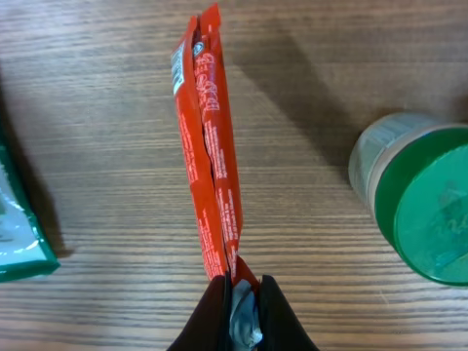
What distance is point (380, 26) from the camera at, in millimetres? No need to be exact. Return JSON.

{"value_mm": 178}

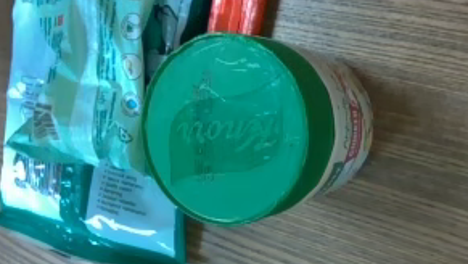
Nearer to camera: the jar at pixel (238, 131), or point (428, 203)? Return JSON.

{"value": "jar at pixel (238, 131)"}

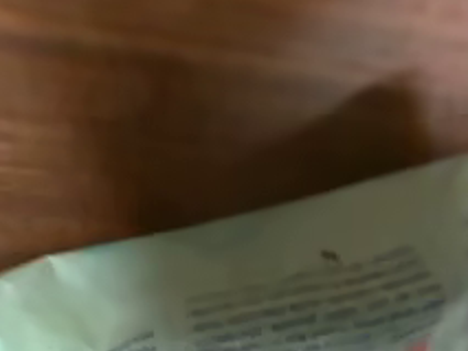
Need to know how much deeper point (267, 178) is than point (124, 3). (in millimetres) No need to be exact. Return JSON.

{"value_mm": 21}

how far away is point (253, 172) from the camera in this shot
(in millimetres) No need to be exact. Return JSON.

{"value_mm": 139}

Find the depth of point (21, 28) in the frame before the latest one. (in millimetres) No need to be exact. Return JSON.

{"value_mm": 316}

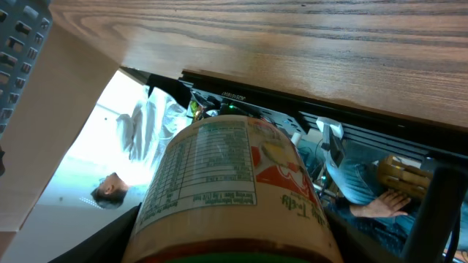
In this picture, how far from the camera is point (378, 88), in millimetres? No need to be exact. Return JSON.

{"value_mm": 190}

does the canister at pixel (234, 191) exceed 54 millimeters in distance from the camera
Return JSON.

{"value": true}

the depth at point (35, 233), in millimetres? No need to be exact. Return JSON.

{"value_mm": 2110}

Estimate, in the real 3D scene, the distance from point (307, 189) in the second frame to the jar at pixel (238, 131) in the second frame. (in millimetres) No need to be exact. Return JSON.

{"value_mm": 31}

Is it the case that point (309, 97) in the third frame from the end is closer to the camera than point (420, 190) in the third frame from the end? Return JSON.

{"value": true}

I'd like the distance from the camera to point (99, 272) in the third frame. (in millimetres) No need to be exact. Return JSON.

{"value_mm": 120}

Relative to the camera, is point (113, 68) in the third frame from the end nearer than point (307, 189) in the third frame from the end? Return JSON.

{"value": false}

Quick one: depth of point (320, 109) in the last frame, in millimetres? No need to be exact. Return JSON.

{"value_mm": 265}

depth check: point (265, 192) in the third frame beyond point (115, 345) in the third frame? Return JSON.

{"value": true}

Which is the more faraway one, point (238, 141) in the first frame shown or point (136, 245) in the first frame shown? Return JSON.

{"value": "point (136, 245) in the first frame shown"}

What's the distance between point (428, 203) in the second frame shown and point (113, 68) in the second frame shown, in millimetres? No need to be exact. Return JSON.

{"value_mm": 163}

